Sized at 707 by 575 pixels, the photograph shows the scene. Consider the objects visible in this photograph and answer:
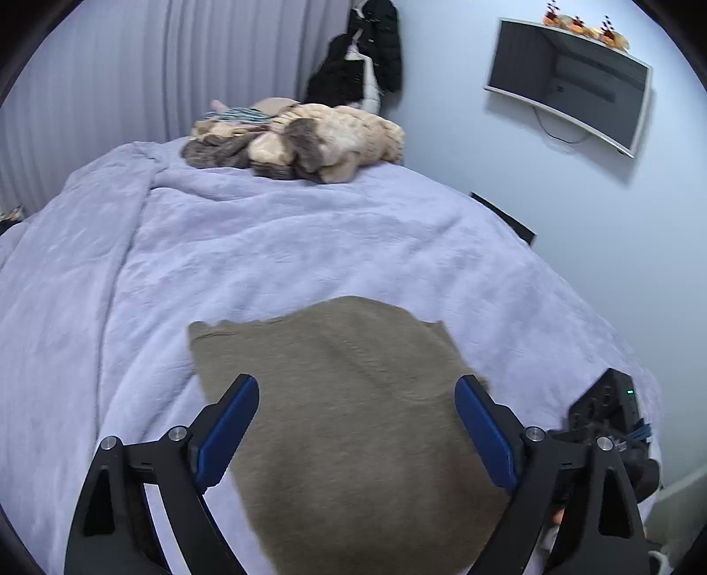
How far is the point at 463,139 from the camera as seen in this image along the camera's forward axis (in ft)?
3.779

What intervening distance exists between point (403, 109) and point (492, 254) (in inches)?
60.50

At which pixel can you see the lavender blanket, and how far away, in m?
(220, 243), 0.348 m

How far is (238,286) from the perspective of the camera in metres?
0.304

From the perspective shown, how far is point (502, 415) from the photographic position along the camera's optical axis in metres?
0.079

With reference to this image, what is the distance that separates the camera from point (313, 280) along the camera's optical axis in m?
0.331

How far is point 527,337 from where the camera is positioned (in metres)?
0.290

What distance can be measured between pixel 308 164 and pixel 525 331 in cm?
50.1

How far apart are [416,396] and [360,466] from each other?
0.258 ft

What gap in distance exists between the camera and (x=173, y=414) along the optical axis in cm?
20.2

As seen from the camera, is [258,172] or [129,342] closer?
[129,342]

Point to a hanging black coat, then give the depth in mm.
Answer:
(347, 79), 1160 mm

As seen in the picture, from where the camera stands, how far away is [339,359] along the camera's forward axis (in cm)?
24.4

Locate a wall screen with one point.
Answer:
(570, 84)

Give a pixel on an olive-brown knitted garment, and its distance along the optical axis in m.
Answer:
(335, 345), 0.254 m

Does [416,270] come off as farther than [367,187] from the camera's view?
No

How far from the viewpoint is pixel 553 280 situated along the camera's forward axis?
37.4cm

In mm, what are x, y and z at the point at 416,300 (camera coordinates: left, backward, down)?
(-76, -333, -1)

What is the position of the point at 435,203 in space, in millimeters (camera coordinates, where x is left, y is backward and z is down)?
(-152, -480, -187)

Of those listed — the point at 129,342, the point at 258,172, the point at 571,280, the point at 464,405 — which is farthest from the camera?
the point at 571,280

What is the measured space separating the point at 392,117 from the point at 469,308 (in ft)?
5.639
